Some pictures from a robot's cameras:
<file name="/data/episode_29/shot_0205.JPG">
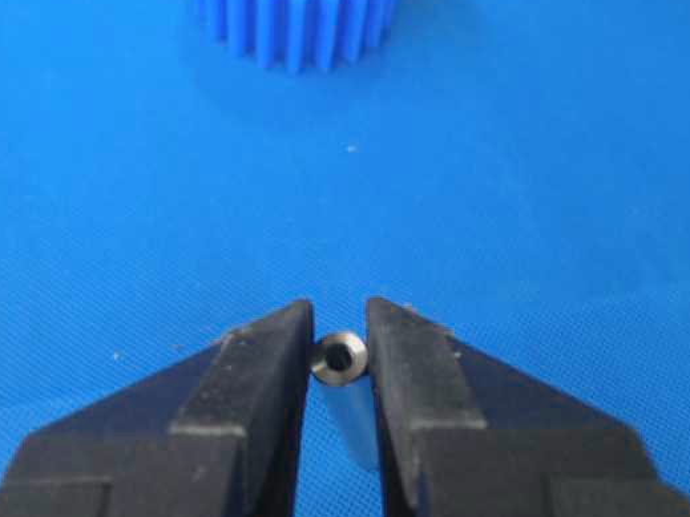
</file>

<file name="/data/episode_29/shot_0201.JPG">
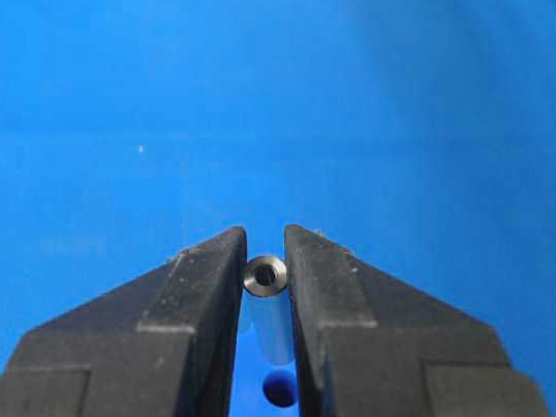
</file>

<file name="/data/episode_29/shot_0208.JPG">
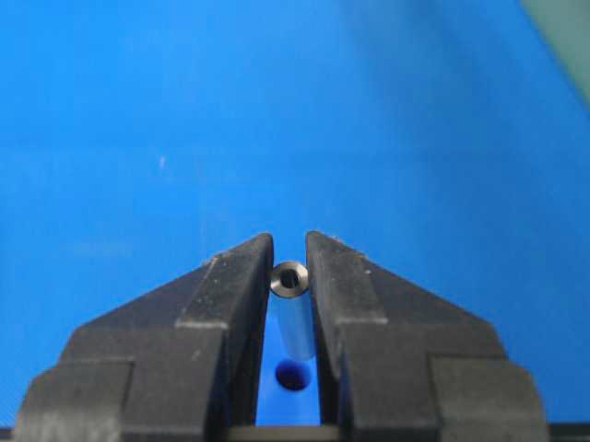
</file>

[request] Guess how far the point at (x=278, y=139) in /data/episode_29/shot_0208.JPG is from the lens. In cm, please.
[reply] 30.4 cm
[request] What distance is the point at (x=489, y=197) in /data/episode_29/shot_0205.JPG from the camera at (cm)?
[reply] 26.2 cm
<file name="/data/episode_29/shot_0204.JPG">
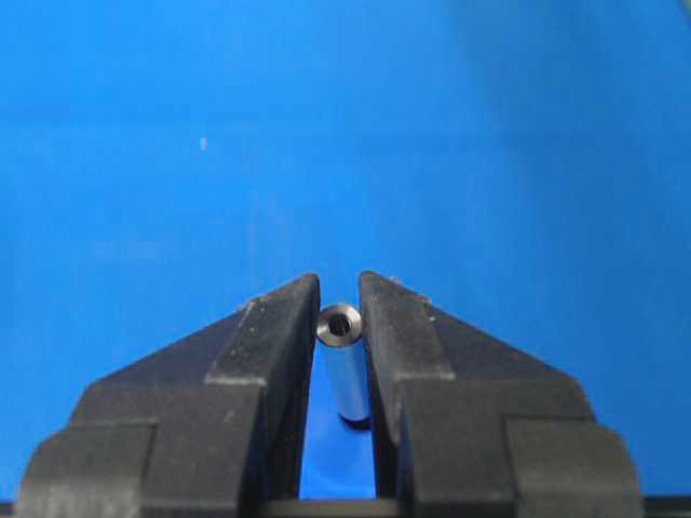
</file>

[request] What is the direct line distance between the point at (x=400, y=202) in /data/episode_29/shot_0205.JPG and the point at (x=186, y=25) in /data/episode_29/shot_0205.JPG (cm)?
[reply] 9.3 cm
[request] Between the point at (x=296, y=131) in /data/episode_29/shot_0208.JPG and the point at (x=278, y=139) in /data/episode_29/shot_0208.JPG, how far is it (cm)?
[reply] 1.1 cm
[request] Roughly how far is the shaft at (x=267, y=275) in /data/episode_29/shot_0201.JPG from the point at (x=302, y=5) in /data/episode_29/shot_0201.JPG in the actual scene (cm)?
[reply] 23.3 cm
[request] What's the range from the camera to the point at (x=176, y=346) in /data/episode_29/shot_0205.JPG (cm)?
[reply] 22.5 cm
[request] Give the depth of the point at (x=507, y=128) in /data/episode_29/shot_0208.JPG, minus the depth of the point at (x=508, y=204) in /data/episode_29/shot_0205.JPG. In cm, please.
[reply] 5.7 cm
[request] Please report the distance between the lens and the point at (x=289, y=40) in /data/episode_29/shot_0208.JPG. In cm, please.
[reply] 34.5 cm
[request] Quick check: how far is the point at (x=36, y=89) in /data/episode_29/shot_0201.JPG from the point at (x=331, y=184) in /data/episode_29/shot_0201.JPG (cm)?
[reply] 14.5 cm
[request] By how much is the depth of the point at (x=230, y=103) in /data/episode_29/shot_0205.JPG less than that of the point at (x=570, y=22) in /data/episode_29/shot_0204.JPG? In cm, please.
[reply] 4.8 cm
